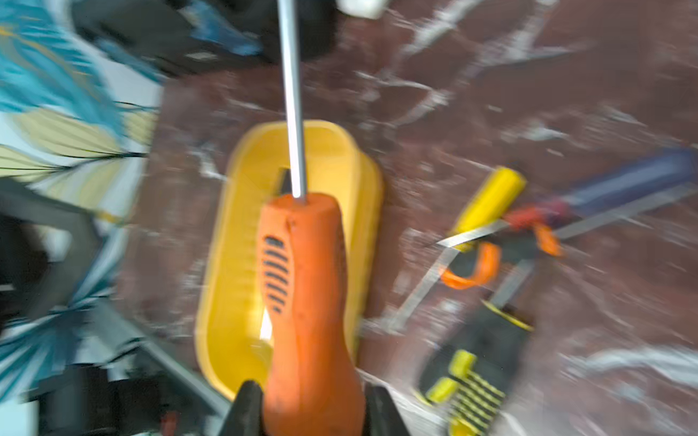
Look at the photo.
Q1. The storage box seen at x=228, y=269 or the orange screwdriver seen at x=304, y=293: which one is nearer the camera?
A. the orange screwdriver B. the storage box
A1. A

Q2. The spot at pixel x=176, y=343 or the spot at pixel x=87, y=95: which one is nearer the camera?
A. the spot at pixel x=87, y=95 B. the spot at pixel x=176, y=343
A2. B

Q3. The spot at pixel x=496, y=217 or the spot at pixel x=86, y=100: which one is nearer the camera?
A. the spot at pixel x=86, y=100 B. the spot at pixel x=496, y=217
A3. B

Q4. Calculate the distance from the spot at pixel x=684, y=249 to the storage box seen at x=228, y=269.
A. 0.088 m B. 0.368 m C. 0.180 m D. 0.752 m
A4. B

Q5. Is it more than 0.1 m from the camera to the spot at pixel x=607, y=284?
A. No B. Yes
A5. B

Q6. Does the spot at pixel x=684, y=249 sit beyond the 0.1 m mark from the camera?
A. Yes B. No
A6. A

